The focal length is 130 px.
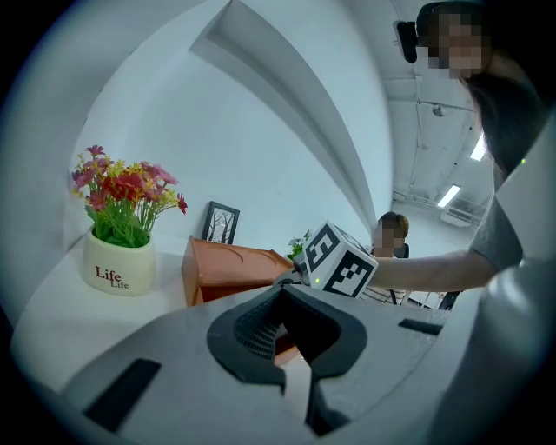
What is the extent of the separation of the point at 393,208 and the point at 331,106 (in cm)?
470.8

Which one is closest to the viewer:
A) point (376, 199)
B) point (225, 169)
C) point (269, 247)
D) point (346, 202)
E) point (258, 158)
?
point (225, 169)

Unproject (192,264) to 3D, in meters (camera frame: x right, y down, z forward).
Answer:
(-0.139, 0.070, 0.183)

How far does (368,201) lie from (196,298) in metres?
1.673

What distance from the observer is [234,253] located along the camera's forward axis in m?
0.295

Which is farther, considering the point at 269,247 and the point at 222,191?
the point at 269,247

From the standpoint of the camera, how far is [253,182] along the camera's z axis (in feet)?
1.626

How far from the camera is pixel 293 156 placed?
0.587m

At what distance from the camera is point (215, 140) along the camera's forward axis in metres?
0.358

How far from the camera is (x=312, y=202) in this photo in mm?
794

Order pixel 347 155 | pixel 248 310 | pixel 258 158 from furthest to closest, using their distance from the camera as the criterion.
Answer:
pixel 347 155 > pixel 258 158 > pixel 248 310

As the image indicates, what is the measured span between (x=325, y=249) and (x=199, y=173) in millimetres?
414

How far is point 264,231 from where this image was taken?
1.984 feet

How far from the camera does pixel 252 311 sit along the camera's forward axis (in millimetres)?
71

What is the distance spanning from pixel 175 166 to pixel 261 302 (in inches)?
16.86

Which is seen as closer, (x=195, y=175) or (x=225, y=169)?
(x=195, y=175)

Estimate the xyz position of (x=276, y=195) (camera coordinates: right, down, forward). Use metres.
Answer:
(-0.010, -0.120, 0.592)

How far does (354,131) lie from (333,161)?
0.249 meters

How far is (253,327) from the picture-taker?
0.069m

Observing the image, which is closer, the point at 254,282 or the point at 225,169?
the point at 254,282

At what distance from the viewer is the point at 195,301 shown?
15.6 cm

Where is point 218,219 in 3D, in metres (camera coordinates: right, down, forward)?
(-0.207, -0.006, 0.427)

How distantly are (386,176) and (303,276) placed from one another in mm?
2335
